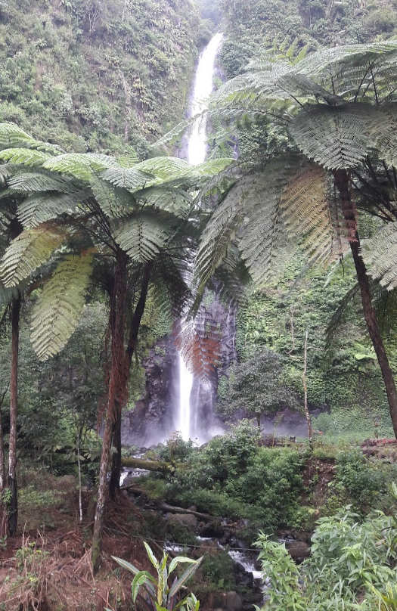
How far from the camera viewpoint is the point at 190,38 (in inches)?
913

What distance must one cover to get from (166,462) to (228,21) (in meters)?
25.4

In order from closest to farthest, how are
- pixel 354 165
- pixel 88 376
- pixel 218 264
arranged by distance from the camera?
pixel 354 165 → pixel 218 264 → pixel 88 376

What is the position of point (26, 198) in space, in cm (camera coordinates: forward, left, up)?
(322, 137, 85)

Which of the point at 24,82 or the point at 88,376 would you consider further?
the point at 24,82

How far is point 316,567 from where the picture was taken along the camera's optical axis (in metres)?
2.15

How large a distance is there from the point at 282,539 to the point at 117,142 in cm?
1585

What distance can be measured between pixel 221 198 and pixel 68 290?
128 centimetres

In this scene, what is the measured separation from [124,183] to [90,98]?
17.1 metres

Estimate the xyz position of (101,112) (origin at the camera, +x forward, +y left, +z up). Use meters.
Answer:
(17.09, 4.09, 8.16)

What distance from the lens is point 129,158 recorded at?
342cm

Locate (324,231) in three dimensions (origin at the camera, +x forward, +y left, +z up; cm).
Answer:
(211, -66, 39)

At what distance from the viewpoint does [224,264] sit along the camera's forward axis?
3.31 metres

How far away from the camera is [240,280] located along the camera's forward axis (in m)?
3.46

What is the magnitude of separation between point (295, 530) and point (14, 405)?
16.2ft

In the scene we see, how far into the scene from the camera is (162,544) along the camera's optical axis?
4.25 meters

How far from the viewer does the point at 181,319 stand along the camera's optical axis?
3734 millimetres

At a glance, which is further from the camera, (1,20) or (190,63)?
(190,63)

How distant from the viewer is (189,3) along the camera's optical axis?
24766 millimetres

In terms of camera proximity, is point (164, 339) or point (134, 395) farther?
point (164, 339)

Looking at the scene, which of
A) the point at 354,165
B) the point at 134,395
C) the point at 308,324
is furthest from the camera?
the point at 308,324

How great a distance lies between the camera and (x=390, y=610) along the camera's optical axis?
149 centimetres

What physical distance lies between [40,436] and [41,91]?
14.4 metres
